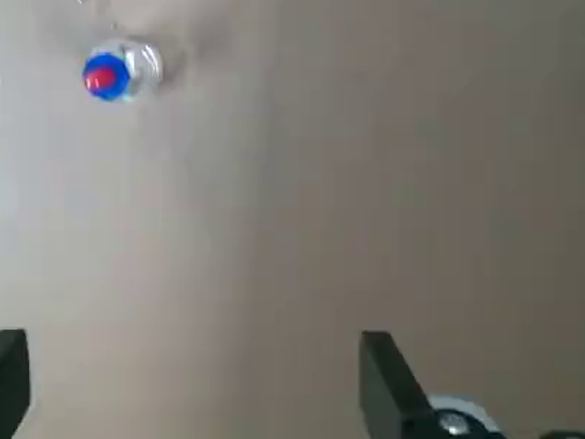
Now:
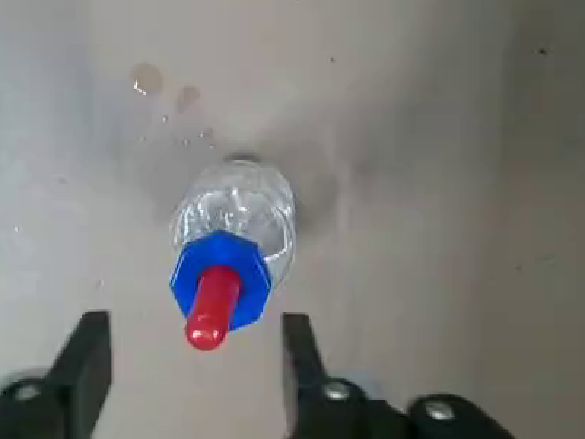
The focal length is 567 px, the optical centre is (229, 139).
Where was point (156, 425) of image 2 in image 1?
[83, 197]
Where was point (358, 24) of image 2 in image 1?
out of view
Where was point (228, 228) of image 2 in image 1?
[114, 56]
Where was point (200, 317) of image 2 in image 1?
[91, 77]
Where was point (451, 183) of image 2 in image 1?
[247, 56]
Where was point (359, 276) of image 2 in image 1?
[198, 108]
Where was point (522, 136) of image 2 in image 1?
[284, 31]
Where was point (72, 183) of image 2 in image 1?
[38, 51]
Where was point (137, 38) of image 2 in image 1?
out of view
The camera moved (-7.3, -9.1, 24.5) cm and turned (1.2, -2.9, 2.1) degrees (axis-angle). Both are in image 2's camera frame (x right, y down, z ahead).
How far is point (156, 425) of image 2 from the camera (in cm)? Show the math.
In image 1: (83, 197)
Lens distortion: small
With the camera's turn undone = (83, 197) rotated by (-1.2, 2.9, -2.1) degrees = (115, 213)
Disparity in y = 213 - 425 = -212 px
Pixels from centre = 213 - 139 = 74 px
Depth = (focal length * move down - pixels from centre * move ahead) / disparity = (567 * (-9.1) - 74 * 24.5) / (-212) = (-5159.7 - 1813) / (-212) = -6972.7 / (-212) = 32.9 cm
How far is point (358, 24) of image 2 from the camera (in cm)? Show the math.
In image 1: out of view, so can't triangulate
Depth ≈ 28.4 cm
